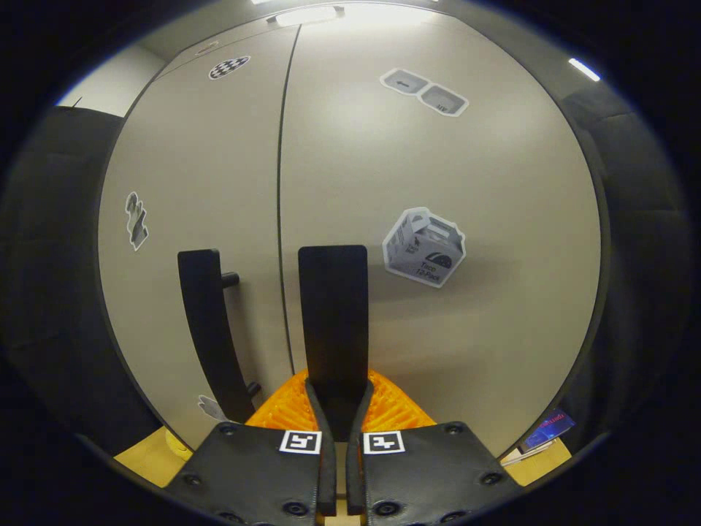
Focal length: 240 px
(1) Pixel column 302, row 257 or the shoe cabinet at column 492, row 219, farther from camera? Reply in plain English.
Solution: Looks like the shoe cabinet at column 492, row 219.
(2) is the small carton at column 424, row 247 closer than 200 millimetres to the camera
Return a boolean.
Solution: true
(3) I need the actual distance from the small carton at column 424, row 247 to the shoe cabinet at column 492, row 219, not the on-screen one. I need it in millimetres. Reply in plain English.
Solution: Looks like 50 millimetres.
(4) Looking at this photo, what's the depth of pixel column 483, row 196, in millimetres? Reply in plain English.
Solution: The depth is 121 millimetres.
(5) Compare the depth of pixel column 195, row 303 and pixel column 272, row 372. Which is farther? Reply in plain English.
Solution: Probably pixel column 272, row 372.
(6) In this picture, how far from the camera is pixel column 290, row 112, in millimetres? Reply in plain English.
Solution: Maybe 126 millimetres.
